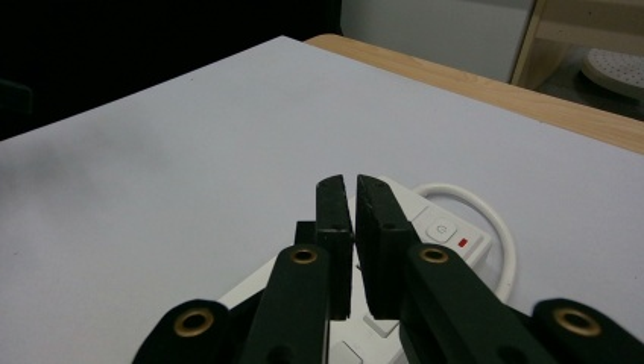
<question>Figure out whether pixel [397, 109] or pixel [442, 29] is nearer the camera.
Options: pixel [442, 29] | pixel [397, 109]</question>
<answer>pixel [397, 109]</answer>
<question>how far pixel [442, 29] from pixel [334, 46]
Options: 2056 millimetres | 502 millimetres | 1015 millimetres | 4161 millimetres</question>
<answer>1015 millimetres</answer>
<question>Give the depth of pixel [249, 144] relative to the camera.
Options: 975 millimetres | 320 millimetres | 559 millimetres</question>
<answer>320 millimetres</answer>
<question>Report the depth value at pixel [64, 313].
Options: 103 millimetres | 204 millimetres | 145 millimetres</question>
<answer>204 millimetres</answer>
